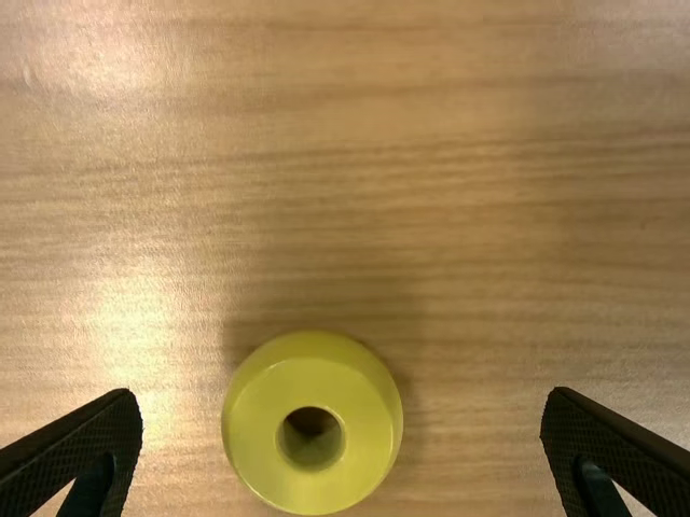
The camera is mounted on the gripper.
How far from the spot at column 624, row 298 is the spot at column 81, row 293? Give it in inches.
6.3
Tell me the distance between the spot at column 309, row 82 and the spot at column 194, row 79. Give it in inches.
1.3
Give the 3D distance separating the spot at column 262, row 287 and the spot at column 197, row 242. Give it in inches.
0.9
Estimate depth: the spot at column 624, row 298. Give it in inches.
4.8
